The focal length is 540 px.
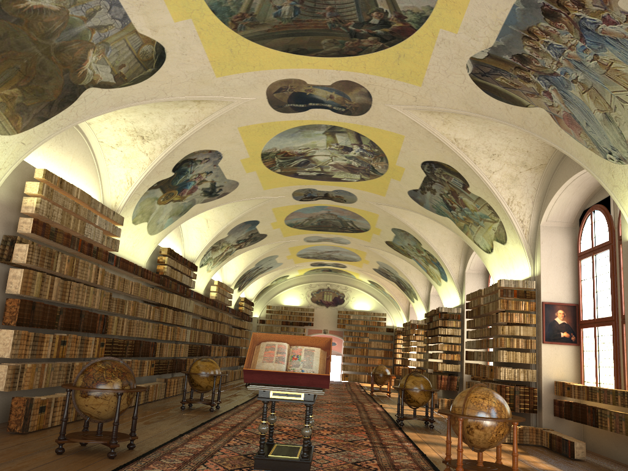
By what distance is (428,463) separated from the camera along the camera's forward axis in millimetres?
9215

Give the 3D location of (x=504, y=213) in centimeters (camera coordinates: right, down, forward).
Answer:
(486, -83, 1387)

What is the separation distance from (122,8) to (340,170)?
9637 mm

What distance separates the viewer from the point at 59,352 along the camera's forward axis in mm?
11159

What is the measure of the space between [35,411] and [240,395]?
11012mm

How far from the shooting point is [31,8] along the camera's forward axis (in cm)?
781

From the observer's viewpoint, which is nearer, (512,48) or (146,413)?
(512,48)

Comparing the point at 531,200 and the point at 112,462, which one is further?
the point at 531,200

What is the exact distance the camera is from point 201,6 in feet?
29.8

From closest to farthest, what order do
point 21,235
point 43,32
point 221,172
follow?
point 43,32, point 21,235, point 221,172

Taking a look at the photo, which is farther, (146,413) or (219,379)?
(219,379)

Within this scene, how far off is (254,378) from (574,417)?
25.0ft

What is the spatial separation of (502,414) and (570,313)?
6.31m

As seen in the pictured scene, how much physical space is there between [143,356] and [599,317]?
12.1 metres

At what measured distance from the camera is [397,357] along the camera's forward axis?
36037 millimetres

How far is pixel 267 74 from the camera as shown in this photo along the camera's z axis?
1148 cm

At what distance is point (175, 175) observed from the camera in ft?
49.4

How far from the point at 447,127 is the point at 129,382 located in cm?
868

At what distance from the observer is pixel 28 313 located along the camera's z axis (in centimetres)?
993

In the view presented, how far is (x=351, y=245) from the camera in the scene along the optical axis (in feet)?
93.0

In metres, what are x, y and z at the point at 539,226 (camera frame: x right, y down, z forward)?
(5.65, -0.49, 13.61)

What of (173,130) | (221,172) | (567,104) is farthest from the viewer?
(221,172)

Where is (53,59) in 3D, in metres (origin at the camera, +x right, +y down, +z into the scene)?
(-4.25, -3.05, 8.86)
